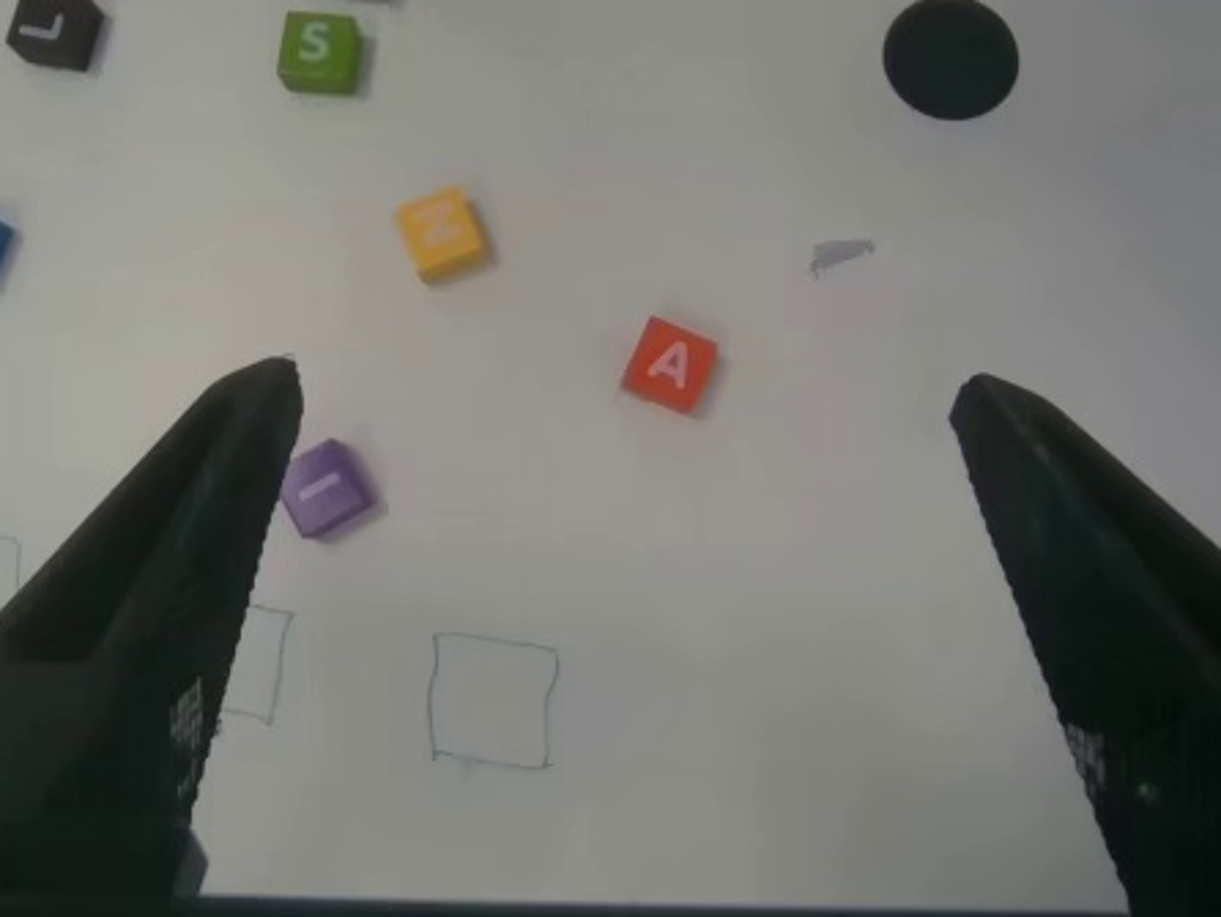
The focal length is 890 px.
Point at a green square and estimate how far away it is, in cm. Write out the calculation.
Position in the image: (324, 42)
Opposite edges: (280, 50), (359, 56)
Size in pixels = sqrt((359 - 280)^2 + (56 - 50)^2) = 79 px
True size ≈ 3.4 cm
Distance = focal length * true size / size in pixels = 890 * 3.4 / 79 = 38.3 cm
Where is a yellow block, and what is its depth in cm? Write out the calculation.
Position in the image: (439, 228)
Opposite edges: (427, 198), (457, 272)
Size in pixels = sqrt((457 - 427)^2 + (272 - 198)^2) = 80 px
True size ≈ 3.3 cm
Distance = focal length * true size / size in pixels = 890 * 3.3 / 80 = 36.7 cm
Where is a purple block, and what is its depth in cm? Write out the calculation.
Position in the image: (324, 494)
Opposite edges: (289, 508), (356, 471)
Size in pixels = sqrt((356 - 289)^2 + (508 - 471)^2) = 77 px
True size ≈ 3.0 cm
Distance = focal length * true size / size in pixels = 890 * 3.0 / 77 = 34.7 cm
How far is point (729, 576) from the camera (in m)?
0.359
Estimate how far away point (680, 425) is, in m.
0.368
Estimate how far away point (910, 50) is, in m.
0.389
